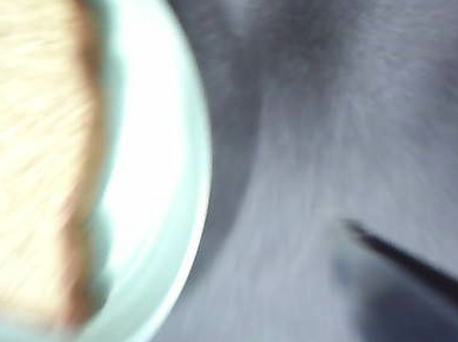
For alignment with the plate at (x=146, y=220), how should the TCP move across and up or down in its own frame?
left 0.4 cm and down 3.4 cm

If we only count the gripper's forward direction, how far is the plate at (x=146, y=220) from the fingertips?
5.9 cm

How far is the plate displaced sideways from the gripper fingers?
left 0.4 cm

